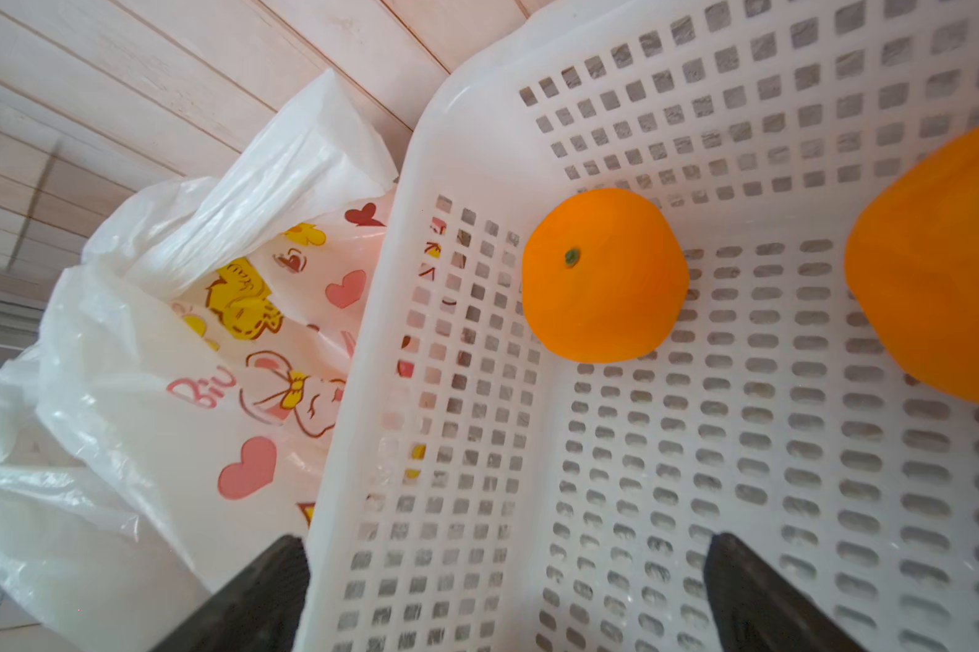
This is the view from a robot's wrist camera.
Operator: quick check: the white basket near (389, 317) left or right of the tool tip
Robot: Left.
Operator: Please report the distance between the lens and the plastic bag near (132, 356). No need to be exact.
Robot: 18 centimetres.
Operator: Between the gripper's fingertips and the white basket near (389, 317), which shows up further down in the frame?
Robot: The gripper's fingertips.
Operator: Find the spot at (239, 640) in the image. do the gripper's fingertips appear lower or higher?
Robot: Higher.
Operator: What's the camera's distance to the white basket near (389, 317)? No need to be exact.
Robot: 18 centimetres.
